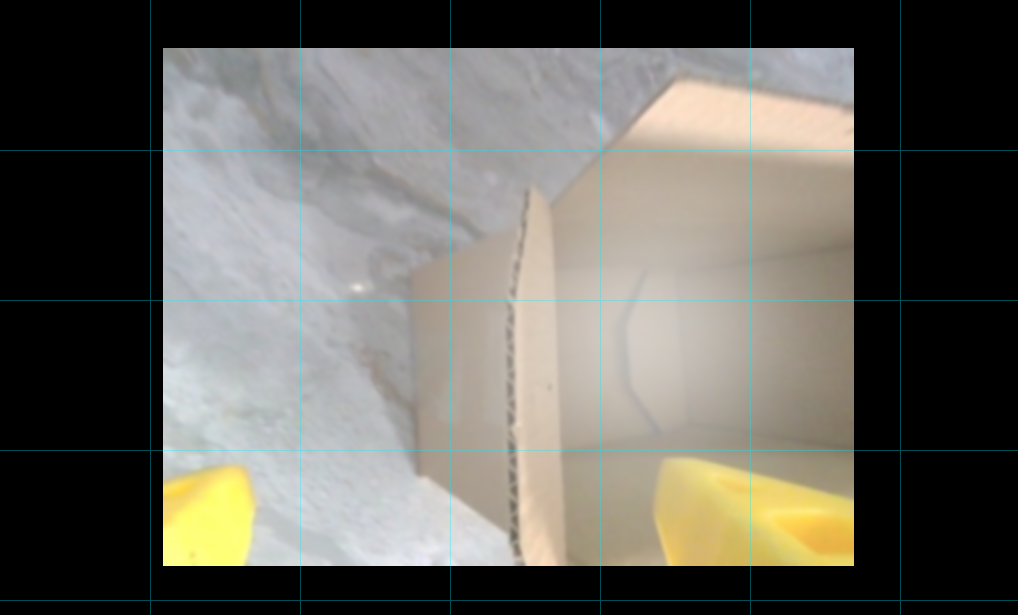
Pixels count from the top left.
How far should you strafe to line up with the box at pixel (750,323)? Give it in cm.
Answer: 21.0 centimeters right
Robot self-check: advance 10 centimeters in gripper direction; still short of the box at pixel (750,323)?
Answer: yep
